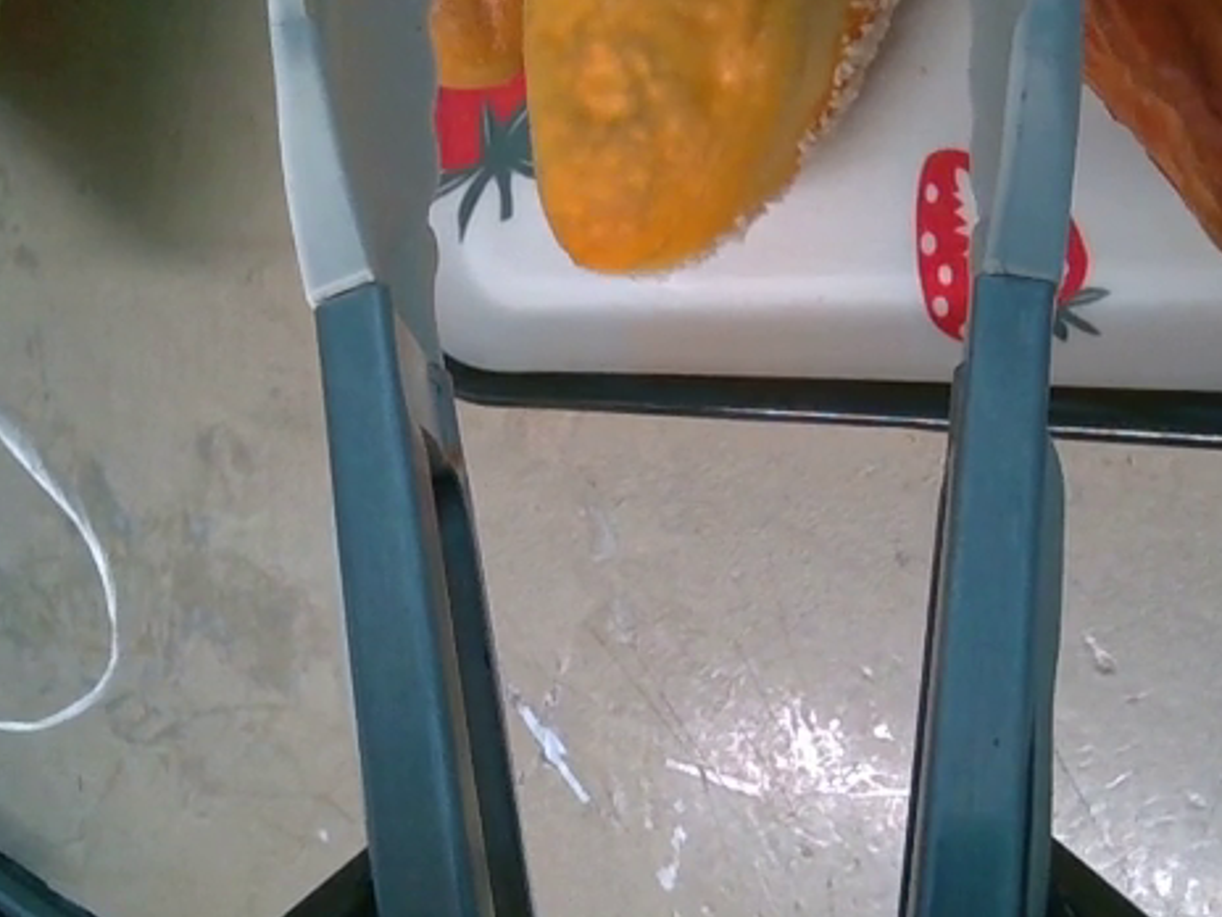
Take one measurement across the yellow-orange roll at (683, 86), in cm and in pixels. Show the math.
True span ≈ 5.2 cm
Edges: (528, 86), (830, 86)
Span in the image = 830 - 528 = 302 px
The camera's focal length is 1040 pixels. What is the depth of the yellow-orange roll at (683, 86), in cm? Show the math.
Distance from the camera = focal length × true span / span in the image = 1040 × 5.2 / 302 = 17.9 cm
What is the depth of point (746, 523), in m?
0.232
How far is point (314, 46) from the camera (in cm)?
9.1
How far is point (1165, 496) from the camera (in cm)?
18.4
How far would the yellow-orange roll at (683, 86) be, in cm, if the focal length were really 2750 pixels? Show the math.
Distance from the camera = focal length × true span / span in the image = 2750 × 5.2 / 302 = 47.4 cm
